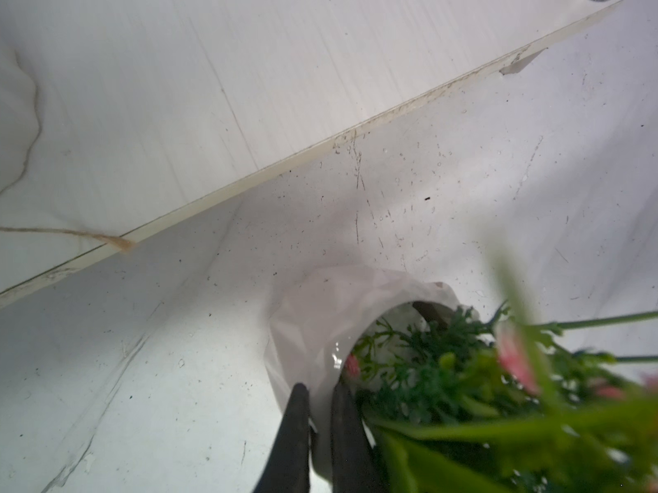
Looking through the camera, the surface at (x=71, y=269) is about 0.126 m away.
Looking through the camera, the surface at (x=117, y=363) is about 0.176 m away.
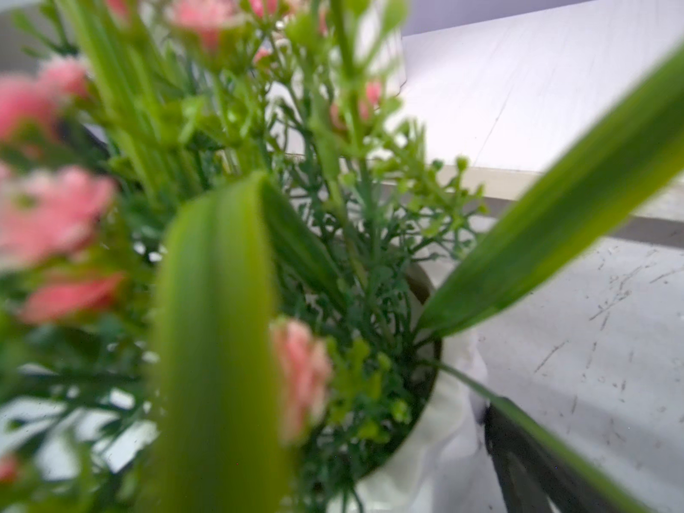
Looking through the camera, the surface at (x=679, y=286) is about 0.134 m away.
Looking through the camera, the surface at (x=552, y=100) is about 0.145 m away.
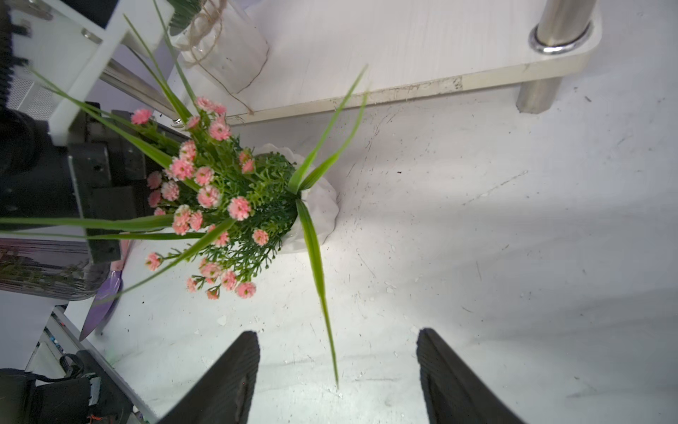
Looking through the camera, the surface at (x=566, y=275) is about 0.167 m away.
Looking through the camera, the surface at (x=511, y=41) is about 0.169 m away.
